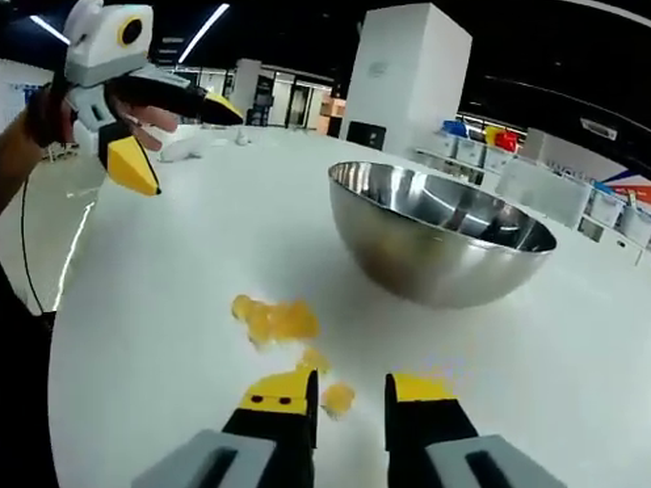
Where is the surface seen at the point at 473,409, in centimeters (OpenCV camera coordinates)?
(8.5, 10.0, 12.6)

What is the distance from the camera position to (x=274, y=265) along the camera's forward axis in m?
0.24

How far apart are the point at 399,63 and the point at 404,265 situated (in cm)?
307.9

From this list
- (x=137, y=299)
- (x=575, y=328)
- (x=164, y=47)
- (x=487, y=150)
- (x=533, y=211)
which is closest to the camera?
(x=137, y=299)

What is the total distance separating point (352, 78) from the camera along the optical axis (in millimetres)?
2992

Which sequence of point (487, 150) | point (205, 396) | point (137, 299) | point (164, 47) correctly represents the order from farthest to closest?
point (164, 47)
point (487, 150)
point (137, 299)
point (205, 396)

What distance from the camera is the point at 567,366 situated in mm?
151

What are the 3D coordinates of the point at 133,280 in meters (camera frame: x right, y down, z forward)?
(-0.155, 0.029, 0.182)

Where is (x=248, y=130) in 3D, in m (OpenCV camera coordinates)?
(-0.416, -0.595, 1.343)

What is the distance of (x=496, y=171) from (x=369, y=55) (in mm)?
2044

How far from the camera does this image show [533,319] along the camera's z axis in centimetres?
21.4

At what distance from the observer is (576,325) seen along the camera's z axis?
0.669ft

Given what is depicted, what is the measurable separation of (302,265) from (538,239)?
20.9 cm

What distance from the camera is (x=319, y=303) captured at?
0.21 meters

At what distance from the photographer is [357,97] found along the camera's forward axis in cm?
297.6

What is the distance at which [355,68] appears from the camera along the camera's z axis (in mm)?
2939

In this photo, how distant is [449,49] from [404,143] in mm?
1375

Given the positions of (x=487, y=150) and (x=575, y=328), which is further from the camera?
(x=487, y=150)

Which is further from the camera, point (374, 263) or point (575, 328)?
point (575, 328)

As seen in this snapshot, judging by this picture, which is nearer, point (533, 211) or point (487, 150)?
point (533, 211)

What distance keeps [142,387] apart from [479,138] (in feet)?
8.89

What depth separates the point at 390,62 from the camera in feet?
8.25

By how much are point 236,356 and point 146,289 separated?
9.6 centimetres
